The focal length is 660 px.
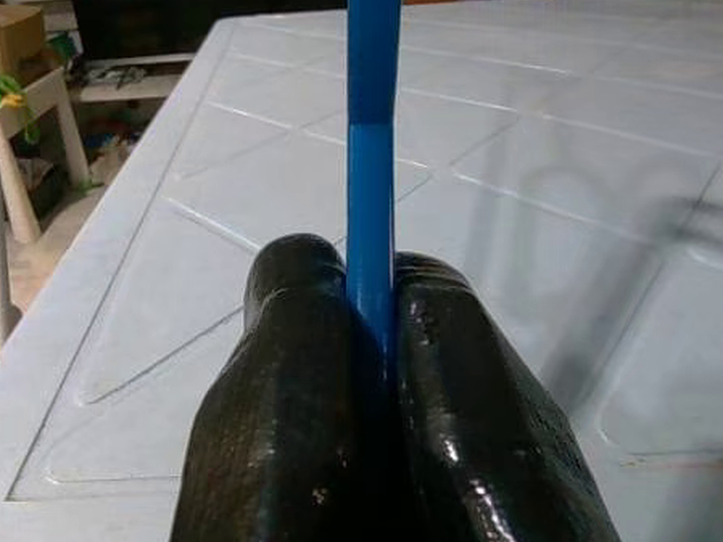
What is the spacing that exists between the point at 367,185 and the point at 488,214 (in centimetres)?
21.5

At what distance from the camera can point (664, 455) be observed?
0.17 meters

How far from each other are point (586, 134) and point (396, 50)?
12.63 inches

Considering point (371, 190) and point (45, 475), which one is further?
point (45, 475)

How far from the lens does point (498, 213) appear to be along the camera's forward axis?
287 millimetres

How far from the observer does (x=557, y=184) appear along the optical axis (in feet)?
1.02

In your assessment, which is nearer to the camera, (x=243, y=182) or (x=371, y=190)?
(x=371, y=190)

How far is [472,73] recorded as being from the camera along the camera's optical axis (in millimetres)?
501

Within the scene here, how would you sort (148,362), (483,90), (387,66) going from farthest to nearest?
(483,90)
(148,362)
(387,66)

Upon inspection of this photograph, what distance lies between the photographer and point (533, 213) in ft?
0.94

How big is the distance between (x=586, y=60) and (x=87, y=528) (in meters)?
0.50

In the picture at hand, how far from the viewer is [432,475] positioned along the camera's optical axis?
0.204ft

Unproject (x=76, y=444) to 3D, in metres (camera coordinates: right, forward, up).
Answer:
(-0.078, 0.176, -0.048)

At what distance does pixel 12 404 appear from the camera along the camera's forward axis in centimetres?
18.9

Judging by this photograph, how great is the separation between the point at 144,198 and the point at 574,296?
20.6 centimetres

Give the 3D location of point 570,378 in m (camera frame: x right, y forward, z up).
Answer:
(0.060, 0.194, -0.031)

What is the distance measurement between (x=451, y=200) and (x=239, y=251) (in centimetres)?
10.0

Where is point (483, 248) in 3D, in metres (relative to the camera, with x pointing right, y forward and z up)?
(0.048, 0.261, 0.009)

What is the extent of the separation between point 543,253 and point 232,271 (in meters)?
0.12

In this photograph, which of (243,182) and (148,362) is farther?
(243,182)

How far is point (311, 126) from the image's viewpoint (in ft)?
1.32

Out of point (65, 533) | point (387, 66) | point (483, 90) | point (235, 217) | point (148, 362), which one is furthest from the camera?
point (483, 90)

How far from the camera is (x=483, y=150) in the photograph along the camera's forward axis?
0.35 meters
